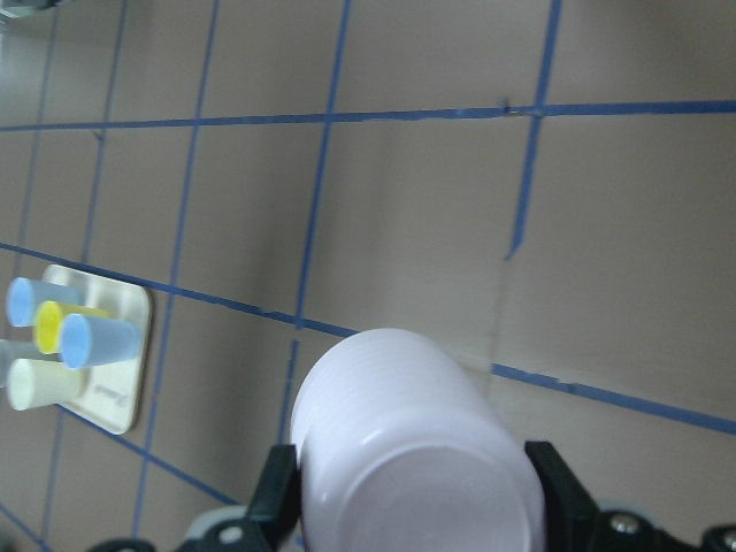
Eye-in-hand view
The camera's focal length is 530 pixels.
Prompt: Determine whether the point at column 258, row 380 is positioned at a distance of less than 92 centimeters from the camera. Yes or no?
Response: yes

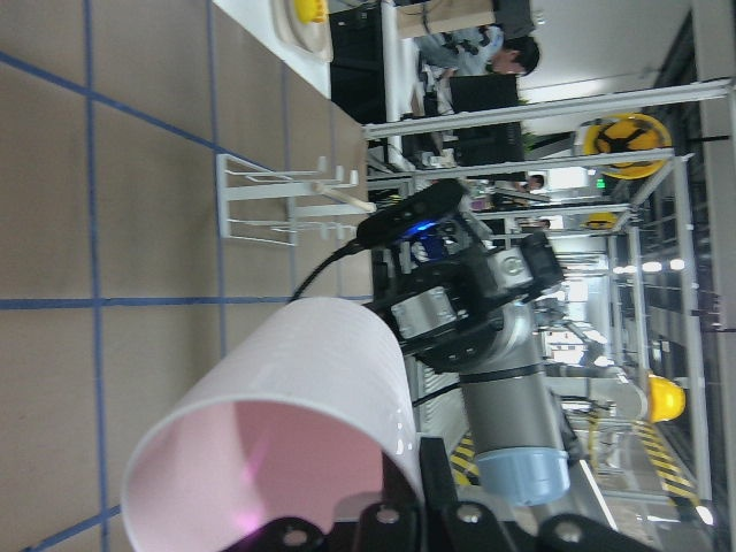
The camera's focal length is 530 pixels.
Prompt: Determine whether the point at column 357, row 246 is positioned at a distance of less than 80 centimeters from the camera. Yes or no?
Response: yes

